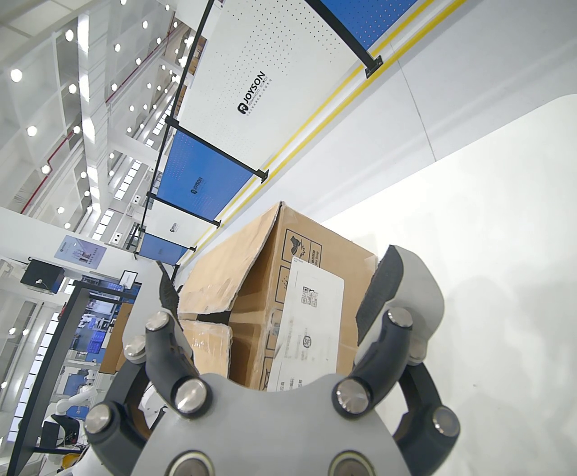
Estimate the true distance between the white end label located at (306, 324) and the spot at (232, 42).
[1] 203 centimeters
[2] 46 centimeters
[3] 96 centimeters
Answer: [1]
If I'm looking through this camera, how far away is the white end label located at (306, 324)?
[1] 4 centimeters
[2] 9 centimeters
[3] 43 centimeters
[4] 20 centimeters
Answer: [4]
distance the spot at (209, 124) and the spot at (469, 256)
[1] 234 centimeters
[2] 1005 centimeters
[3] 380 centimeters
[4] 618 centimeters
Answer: [1]
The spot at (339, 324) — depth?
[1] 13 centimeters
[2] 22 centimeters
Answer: [2]
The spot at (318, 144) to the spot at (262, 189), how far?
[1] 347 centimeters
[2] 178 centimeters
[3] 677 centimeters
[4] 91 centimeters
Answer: [4]
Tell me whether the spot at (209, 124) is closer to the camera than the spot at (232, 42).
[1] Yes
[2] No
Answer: [2]
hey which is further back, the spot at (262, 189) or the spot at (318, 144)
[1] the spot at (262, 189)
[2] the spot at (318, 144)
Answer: [1]
